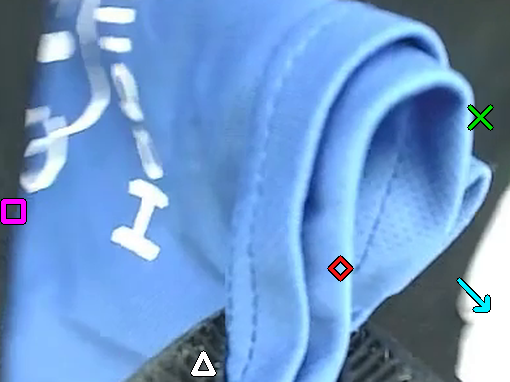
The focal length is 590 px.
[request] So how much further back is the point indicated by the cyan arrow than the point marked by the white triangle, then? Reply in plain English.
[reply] The depth offset of the point indicated by the cyan arrow relative to the point marked by the white triangle is 91 millimetres.
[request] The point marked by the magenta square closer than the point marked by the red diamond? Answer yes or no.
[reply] no
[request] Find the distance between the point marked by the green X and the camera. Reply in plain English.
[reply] Looking through the camera, the point marked by the green X is about 233 millimetres away.
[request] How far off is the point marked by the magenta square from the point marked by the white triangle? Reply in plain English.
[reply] A straight line from the point marked by the white triangle to the point marked by the magenta square would be 161 millimetres long.
